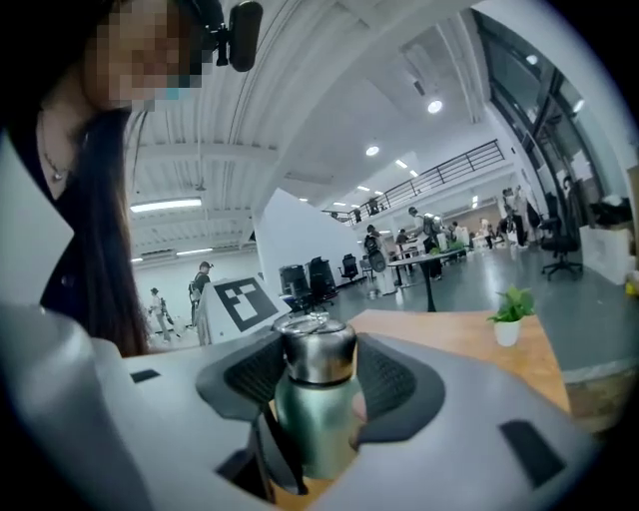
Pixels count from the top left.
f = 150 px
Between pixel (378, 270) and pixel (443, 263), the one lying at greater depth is pixel (443, 263).
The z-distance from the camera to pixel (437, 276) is 2.83 m.
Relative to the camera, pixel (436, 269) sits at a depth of 2.86 m.
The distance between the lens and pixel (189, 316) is 3.69 m.
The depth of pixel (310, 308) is 2.84 m.
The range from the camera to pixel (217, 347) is 0.05 m.
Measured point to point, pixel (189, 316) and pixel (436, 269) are 6.99 m apart.
